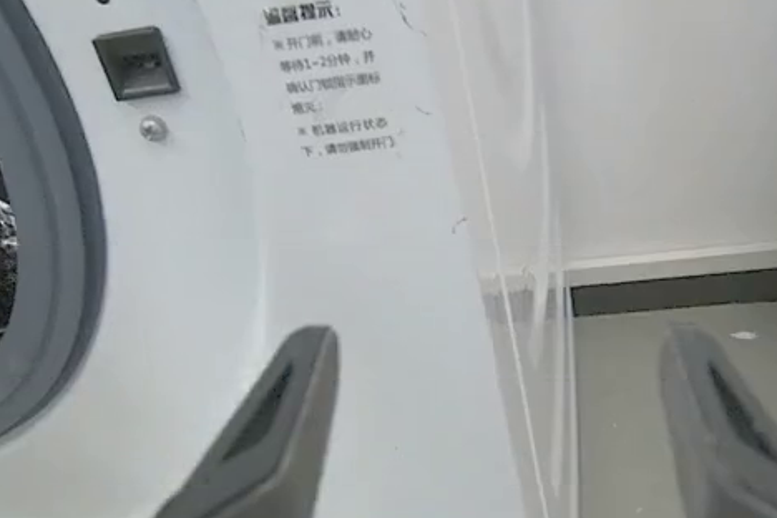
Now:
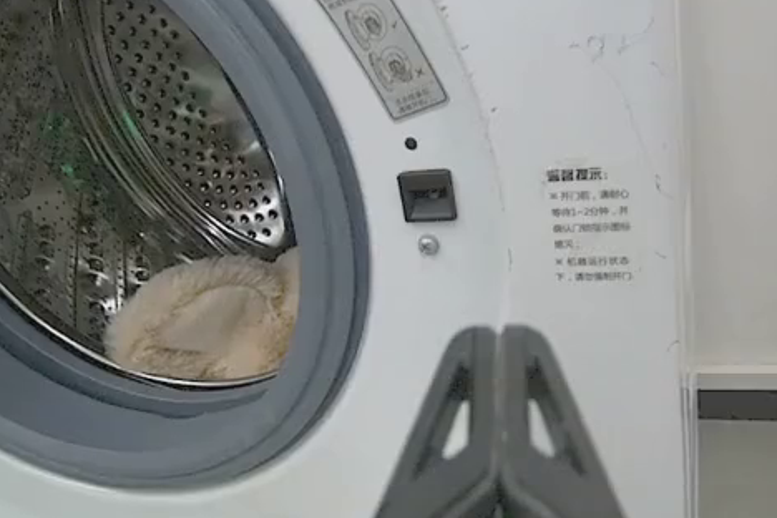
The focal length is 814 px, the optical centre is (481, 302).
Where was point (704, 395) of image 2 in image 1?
[579, 293]
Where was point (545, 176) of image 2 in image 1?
[263, 19]
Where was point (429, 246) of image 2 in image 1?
[153, 130]
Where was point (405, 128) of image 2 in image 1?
out of view
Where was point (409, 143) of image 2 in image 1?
out of view
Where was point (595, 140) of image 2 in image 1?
out of view
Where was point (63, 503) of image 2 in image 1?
out of view
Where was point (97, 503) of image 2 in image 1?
out of view
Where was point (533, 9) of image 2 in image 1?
out of view
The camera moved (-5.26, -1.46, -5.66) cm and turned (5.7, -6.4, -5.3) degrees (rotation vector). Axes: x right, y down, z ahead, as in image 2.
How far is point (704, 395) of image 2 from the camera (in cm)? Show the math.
In image 1: (579, 293)
Lens distortion: small
With the camera's turn undone = (579, 293) rotated by (-5.7, 6.4, 5.3) degrees = (670, 388)
Disparity in x = 670 - 704 = -34 px
Pixels from centre = 670 - 481 = 189 px
Depth = (focal length × move right - pixels from centre × move ahead) / disparity = (814 × (-5.26) - 189 × (-5.66)) / (-34) = (-4281.64 - (-1069.74)) / (-34) = -3211.9 / (-34) = 94.5 cm
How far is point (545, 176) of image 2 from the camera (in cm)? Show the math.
In image 1: (263, 19)
Lens distortion: small
With the camera's turn undone = (263, 19) rotated by (-5.7, 6.4, 5.3) degrees = (385, 98)
Disparity in x = 385 - 545 = -160 px
Pixels from centre = 385 - 481 = -96 px
Depth = (focal length × move right - pixels from centre × move ahead) / disparity = (814 × (-5.26) - (-96) × (-5.66)) / (-160) = (-4281.64 - 543.36) / (-160) = -4825 / (-160) = 30.2 cm
